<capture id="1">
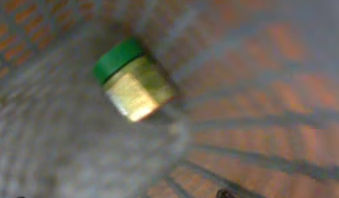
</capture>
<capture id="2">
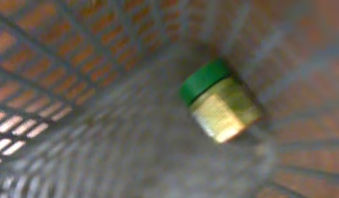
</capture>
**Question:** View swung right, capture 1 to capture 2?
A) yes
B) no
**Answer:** B)

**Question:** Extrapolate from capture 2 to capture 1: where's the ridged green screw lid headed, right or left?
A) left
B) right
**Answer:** A)

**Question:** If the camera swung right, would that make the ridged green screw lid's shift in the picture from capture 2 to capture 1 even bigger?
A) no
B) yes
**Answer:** B)

